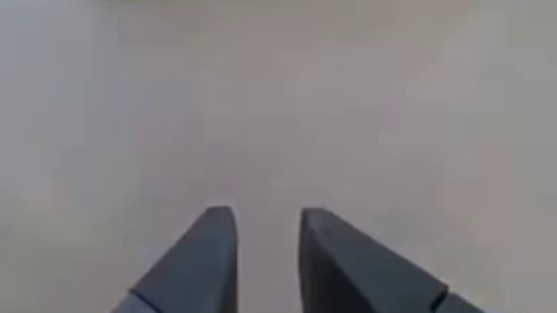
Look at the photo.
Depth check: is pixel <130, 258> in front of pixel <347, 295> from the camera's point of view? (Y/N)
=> N
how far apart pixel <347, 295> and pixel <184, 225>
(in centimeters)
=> 12.2 centimeters
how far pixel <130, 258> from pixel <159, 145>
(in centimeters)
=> 3.4 centimeters
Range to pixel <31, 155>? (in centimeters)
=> 19.2 centimeters
